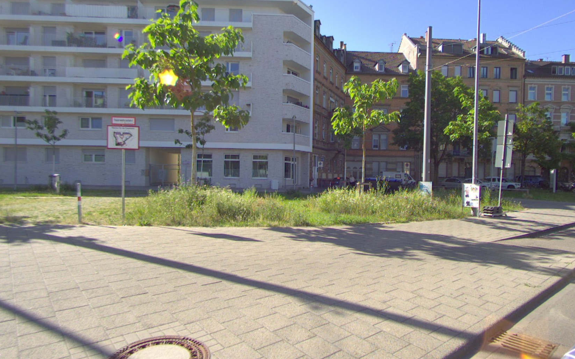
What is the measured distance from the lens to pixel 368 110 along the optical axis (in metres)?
13.7

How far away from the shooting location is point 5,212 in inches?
414

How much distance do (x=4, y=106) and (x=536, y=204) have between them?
144ft

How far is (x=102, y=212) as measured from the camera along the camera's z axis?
34.8ft

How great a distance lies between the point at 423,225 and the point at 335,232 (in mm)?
3158

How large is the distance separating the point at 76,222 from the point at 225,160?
97.2 ft

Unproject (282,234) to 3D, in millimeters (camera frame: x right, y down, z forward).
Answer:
(-103, 1170, 7726)

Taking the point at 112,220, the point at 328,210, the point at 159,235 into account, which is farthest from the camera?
the point at 328,210

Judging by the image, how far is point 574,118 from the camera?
1965 inches

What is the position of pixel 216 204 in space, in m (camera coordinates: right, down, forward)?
(-2.03, 0.68, 10.01)

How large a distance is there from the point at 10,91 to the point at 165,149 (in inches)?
595

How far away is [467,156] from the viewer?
48779 mm

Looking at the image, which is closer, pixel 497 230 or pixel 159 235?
pixel 159 235

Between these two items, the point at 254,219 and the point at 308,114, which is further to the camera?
the point at 308,114

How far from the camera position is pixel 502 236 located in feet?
28.7

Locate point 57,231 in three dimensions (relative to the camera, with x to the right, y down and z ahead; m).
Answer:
(-4.79, 1.05, 7.40)

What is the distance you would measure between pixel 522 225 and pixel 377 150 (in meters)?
39.4

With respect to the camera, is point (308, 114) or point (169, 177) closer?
point (308, 114)

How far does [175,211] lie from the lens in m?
9.71

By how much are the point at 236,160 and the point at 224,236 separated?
106ft

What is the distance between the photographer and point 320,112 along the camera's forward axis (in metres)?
39.4

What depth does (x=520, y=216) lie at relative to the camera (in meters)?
13.3

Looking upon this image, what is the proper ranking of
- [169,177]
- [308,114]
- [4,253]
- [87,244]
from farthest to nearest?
[169,177]
[308,114]
[87,244]
[4,253]
